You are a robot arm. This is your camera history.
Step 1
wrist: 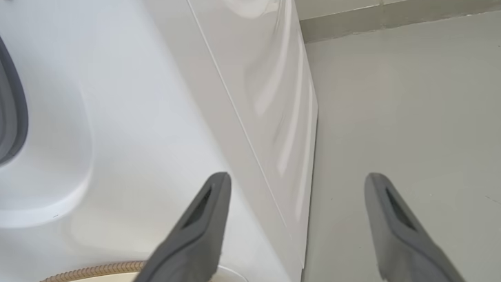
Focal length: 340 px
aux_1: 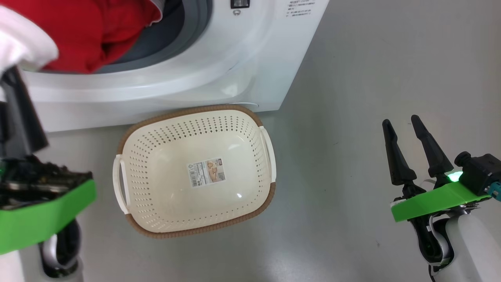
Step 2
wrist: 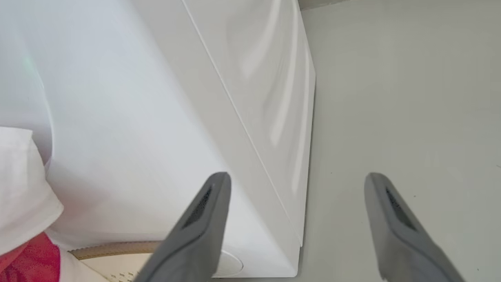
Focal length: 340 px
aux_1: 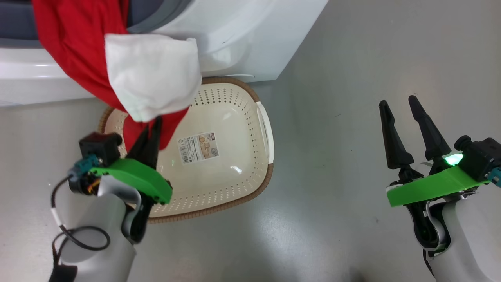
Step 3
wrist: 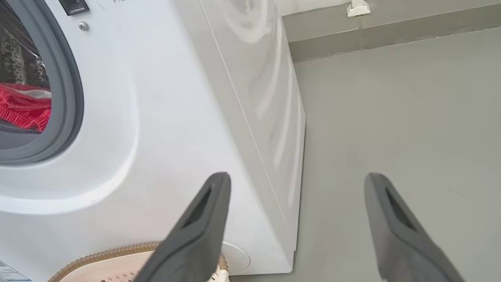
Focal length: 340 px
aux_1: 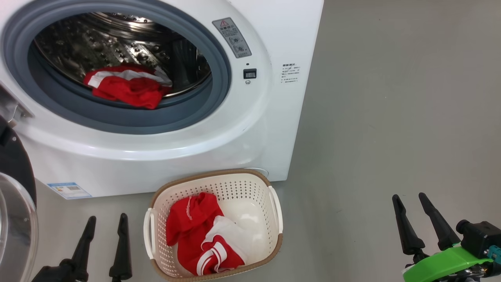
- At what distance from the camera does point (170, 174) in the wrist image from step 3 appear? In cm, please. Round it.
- 39 centimeters
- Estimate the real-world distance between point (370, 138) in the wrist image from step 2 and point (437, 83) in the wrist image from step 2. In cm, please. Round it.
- 16 centimeters
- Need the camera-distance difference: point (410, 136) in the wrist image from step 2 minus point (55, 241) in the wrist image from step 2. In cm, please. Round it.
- 10 centimeters
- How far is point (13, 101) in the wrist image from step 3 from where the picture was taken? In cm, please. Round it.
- 49 centimeters
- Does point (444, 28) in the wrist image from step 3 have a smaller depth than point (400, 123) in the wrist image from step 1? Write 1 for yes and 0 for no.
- 0
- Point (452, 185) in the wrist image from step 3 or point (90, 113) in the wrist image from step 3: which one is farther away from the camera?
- point (452, 185) in the wrist image from step 3
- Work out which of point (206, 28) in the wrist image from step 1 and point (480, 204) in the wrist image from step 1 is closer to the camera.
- point (206, 28) in the wrist image from step 1
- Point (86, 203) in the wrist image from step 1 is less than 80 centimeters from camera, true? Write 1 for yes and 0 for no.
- 1
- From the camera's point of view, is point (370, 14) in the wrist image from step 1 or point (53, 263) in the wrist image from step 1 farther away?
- point (370, 14) in the wrist image from step 1
